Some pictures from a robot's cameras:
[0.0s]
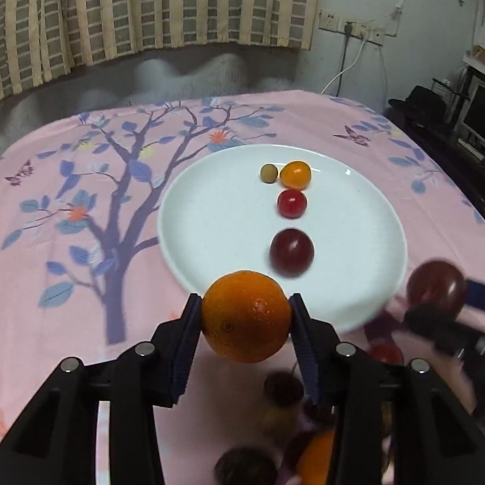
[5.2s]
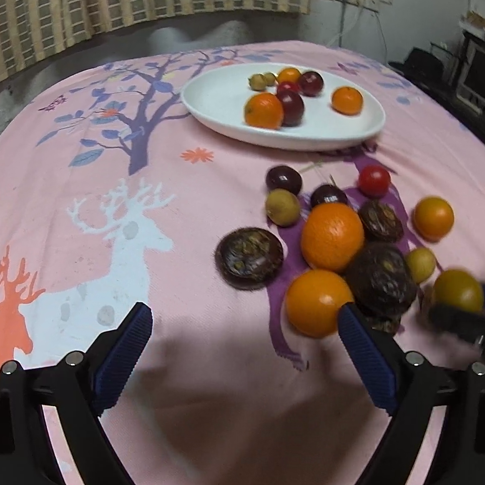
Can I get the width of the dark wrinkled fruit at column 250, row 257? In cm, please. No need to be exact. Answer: 4 cm.
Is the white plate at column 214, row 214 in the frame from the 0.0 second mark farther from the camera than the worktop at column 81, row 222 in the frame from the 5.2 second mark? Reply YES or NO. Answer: YES.
